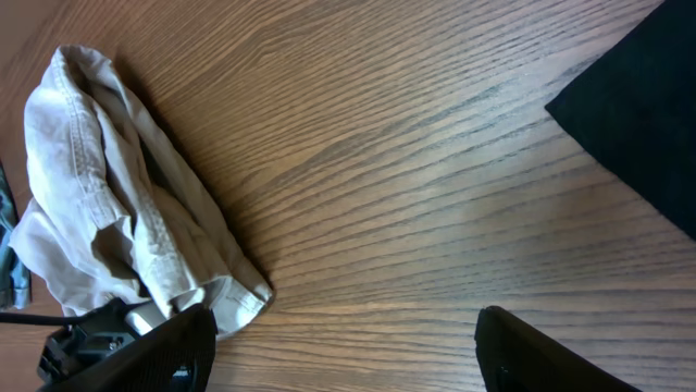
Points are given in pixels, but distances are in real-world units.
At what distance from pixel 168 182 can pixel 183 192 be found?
0.016 metres

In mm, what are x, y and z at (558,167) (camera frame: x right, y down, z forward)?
(117, -15, 192)

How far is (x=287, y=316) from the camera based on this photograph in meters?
0.303

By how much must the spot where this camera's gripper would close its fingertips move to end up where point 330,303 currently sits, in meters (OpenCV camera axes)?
(-0.011, 0.051, 0.184)

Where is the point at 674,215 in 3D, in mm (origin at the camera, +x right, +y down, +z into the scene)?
(160, 10, 170)

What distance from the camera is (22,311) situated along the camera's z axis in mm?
578

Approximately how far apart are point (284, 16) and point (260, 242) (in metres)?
0.180

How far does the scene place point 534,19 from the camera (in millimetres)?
187

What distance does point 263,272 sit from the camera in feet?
1.012

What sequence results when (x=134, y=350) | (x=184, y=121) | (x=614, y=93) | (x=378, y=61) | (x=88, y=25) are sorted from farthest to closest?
(x=88, y=25)
(x=184, y=121)
(x=378, y=61)
(x=614, y=93)
(x=134, y=350)

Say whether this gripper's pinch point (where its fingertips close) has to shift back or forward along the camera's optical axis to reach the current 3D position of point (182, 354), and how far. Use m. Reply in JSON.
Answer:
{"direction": "back", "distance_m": 0.018}

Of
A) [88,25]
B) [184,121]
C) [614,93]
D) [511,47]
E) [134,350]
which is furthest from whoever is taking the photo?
[88,25]

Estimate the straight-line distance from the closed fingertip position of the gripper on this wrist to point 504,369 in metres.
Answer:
0.040

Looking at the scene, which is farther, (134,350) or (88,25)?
(88,25)

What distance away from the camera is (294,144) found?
0.273 metres

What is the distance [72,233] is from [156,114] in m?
0.139

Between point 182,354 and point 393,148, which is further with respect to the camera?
point 393,148

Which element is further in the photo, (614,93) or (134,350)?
(614,93)

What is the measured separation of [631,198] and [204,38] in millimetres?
322

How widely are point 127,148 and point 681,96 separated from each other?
339 mm

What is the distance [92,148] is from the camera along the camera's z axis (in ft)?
0.846

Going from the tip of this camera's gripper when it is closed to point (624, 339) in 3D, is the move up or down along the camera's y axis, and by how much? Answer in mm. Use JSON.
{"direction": "down", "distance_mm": 43}

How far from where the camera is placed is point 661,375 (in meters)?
0.184

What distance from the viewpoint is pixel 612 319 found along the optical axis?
0.190 meters

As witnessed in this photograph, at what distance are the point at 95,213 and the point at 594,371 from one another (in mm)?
287

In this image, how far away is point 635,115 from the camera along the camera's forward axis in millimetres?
170

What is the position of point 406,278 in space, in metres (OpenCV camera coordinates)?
(0.043, 0.058, 0.245)
